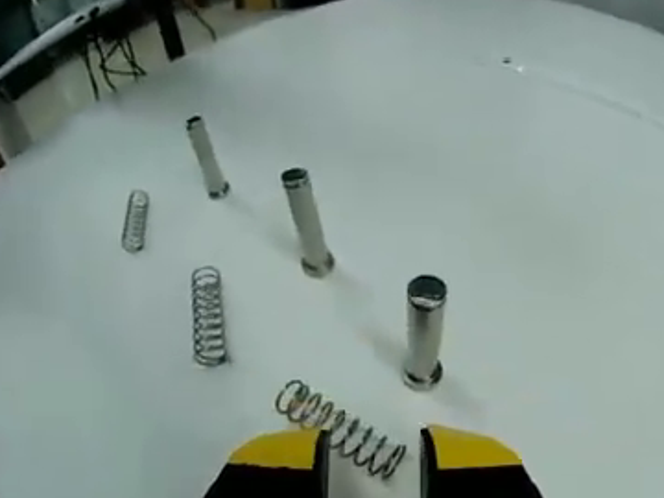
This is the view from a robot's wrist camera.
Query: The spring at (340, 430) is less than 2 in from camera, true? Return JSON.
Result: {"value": false}
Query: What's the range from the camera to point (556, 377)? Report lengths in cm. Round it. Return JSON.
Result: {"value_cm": 14}
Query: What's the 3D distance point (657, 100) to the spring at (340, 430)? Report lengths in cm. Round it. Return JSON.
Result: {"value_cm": 47}
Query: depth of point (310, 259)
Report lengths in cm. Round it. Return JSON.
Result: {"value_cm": 19}
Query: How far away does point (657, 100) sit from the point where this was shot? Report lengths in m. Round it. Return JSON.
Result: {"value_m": 0.31}
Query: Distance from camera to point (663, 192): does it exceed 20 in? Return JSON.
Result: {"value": false}
